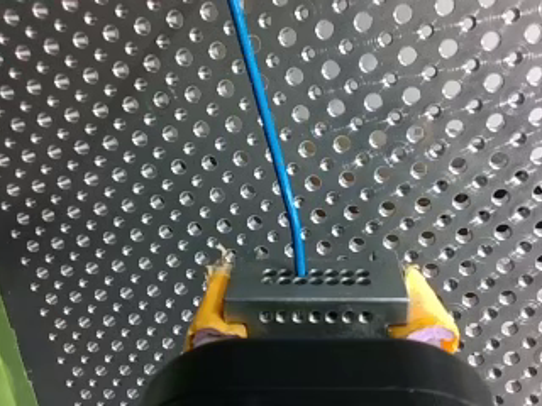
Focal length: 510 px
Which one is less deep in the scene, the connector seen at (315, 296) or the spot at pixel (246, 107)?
The connector seen at (315, 296).

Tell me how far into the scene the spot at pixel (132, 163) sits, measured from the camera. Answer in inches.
12.6 inches.

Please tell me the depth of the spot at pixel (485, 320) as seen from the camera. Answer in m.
0.289 metres.

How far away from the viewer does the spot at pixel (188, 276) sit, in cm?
33.4 centimetres.

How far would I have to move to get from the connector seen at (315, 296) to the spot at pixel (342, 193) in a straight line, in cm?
18.2 centimetres.

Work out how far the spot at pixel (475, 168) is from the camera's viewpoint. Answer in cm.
26.5 centimetres.

